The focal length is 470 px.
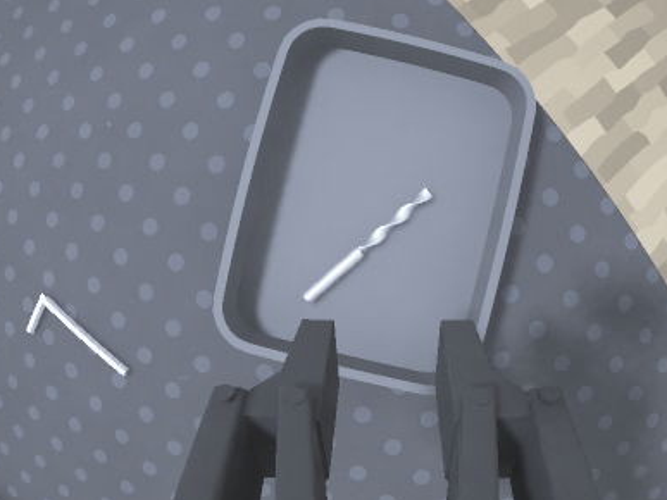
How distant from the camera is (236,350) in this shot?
25.3 centimetres

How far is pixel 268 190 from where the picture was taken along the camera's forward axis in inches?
9.74

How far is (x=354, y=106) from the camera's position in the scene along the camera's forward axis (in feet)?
0.80

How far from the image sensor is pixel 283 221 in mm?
247

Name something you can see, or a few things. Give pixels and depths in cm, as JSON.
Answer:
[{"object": "hex key", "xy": [74, 328], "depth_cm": 25.6}, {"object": "tray", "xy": [350, 180], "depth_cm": 24.4}]

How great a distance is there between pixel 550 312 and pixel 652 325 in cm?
7.2

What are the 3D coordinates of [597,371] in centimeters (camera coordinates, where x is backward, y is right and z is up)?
(-23.6, 15.3, -7.1)

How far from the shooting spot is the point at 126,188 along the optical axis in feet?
0.84

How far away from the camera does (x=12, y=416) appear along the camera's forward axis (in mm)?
267

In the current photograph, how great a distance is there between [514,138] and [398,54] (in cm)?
7.5

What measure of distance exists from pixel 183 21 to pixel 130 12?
0.04m

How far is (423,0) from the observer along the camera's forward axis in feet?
0.80

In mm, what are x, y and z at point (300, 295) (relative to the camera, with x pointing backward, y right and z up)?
(-247, -17, -24)

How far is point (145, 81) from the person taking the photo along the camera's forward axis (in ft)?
0.84
